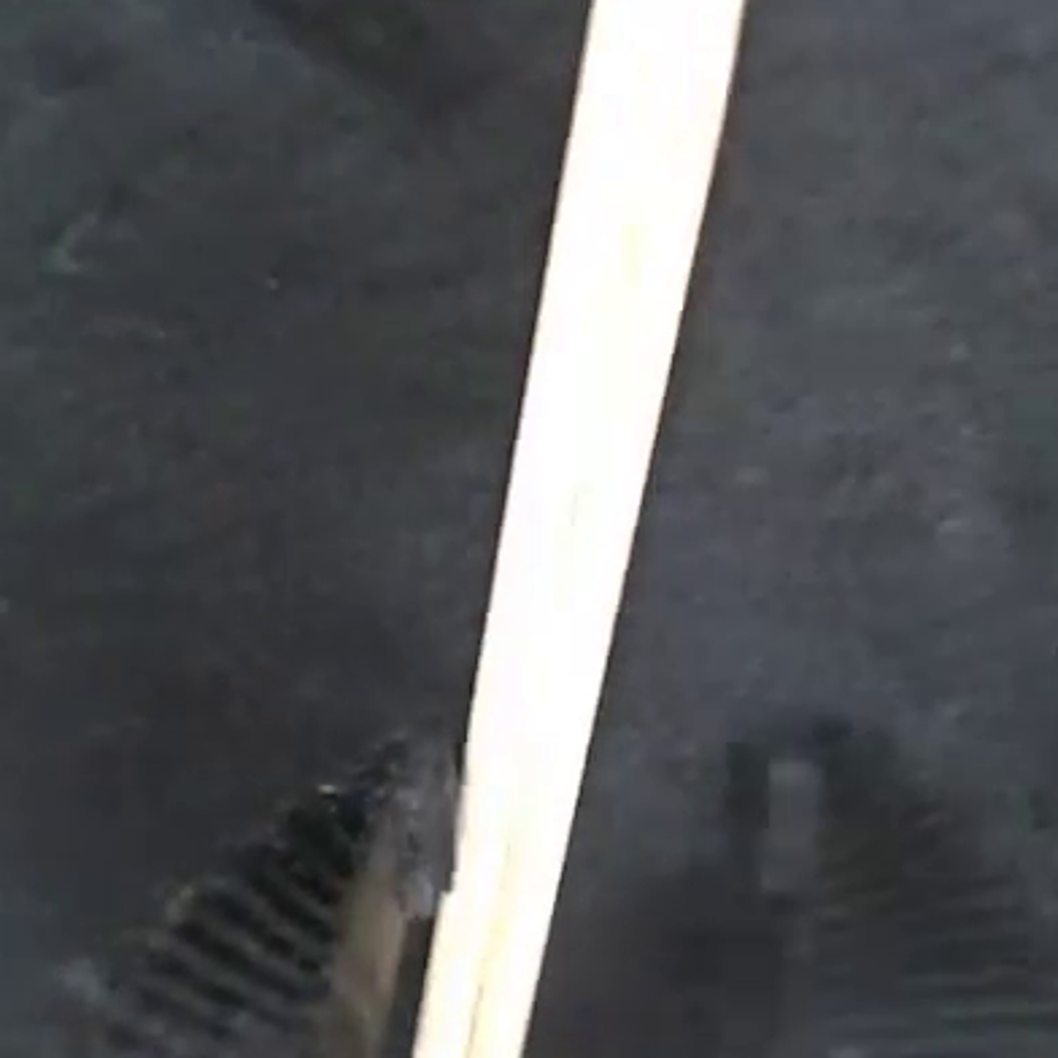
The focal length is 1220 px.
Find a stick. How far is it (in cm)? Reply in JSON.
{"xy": [665, 25], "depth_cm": 9.4}
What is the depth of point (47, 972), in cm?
12.9
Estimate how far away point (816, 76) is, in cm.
9.4
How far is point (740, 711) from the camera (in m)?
0.116
